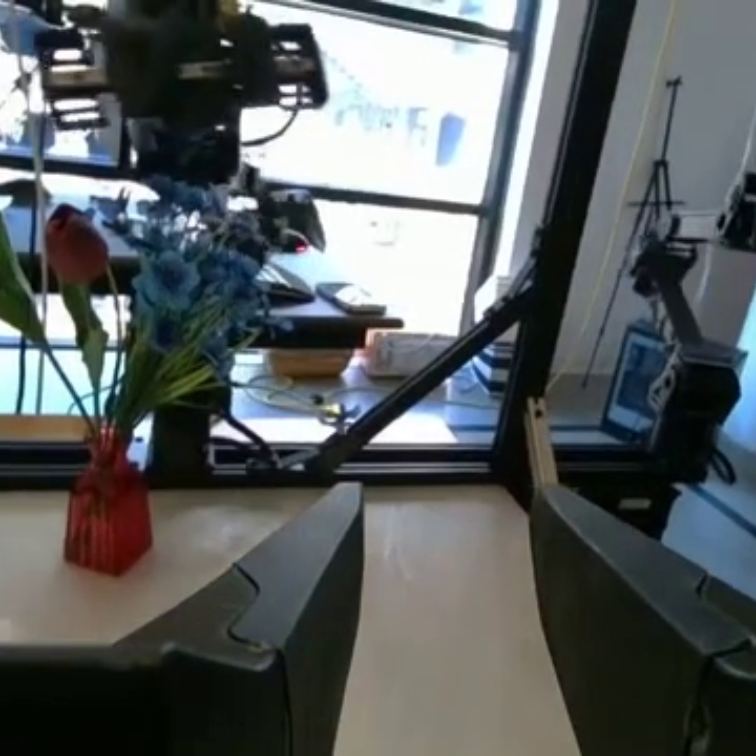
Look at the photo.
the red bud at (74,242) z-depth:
14.7 in
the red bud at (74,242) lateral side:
left
